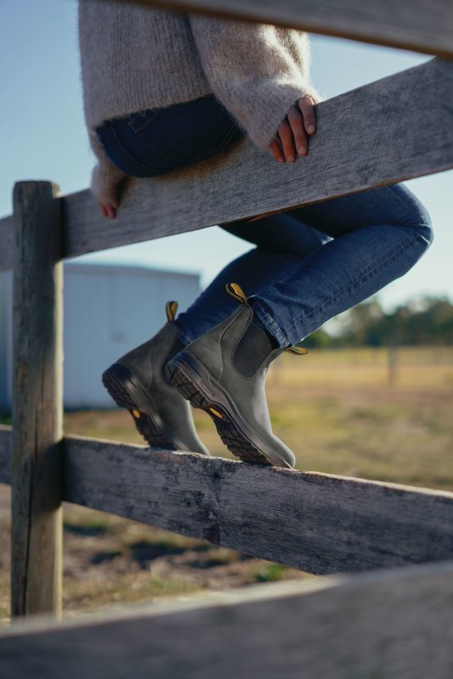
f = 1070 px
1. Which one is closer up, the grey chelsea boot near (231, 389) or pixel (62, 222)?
grey chelsea boot near (231, 389)
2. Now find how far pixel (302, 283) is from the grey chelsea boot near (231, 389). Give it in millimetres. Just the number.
216
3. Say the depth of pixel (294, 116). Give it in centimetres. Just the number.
167.2
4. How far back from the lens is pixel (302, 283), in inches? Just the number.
68.7
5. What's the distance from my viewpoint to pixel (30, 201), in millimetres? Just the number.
2282
